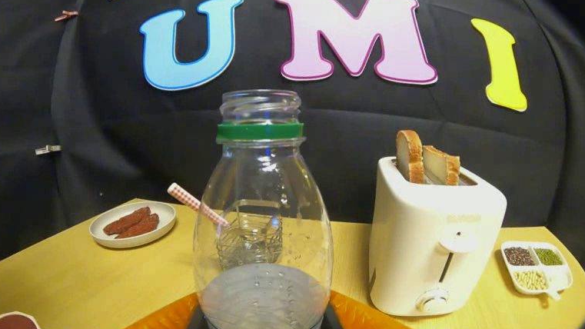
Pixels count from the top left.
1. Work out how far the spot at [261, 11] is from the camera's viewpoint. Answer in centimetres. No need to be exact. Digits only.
50
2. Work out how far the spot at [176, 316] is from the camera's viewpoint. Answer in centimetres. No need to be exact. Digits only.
9
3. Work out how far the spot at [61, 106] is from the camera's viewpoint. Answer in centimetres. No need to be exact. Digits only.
64
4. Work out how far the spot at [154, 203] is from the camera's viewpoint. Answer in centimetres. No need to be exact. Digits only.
54
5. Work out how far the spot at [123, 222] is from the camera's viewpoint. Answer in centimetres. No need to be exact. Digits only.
45
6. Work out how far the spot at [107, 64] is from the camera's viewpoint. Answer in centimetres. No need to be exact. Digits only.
62
